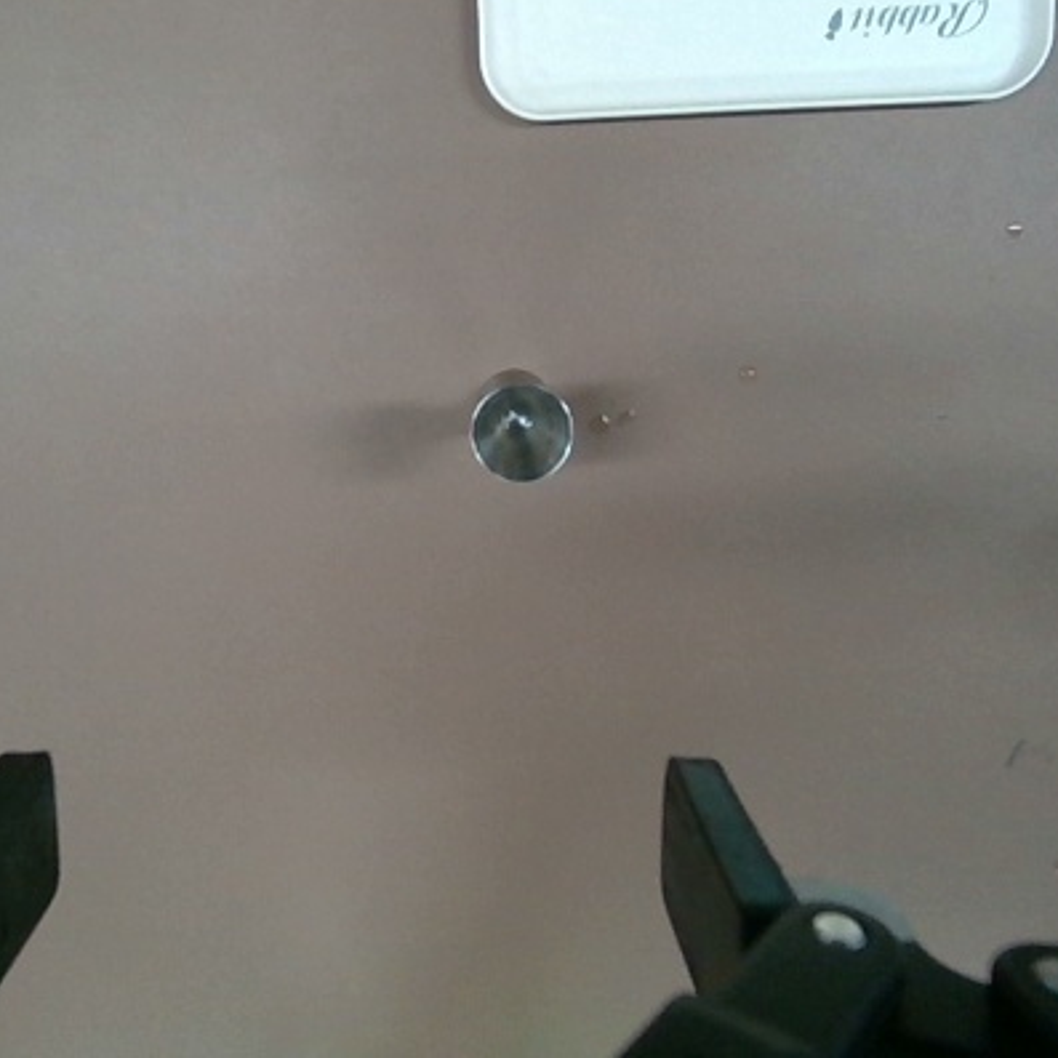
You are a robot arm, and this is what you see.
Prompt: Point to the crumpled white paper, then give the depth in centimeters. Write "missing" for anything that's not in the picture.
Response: missing

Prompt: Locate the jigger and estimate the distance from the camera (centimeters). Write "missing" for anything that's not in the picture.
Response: (521, 427), 57.7 cm

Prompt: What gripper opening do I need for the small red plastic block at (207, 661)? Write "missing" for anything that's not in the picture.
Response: missing

